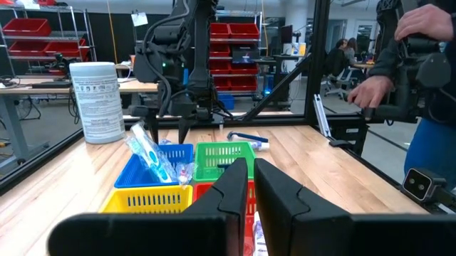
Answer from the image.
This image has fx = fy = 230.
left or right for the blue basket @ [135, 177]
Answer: left
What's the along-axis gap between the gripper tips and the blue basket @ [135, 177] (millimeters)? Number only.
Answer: 241
